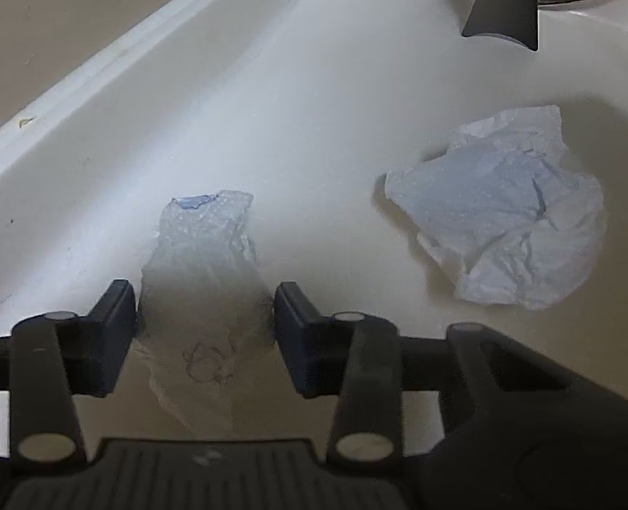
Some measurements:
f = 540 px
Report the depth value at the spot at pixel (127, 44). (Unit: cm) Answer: 21.8 cm.
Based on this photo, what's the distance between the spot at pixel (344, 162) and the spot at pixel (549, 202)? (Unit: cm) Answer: 11.3 cm.
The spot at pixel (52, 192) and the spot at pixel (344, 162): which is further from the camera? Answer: The spot at pixel (344, 162).
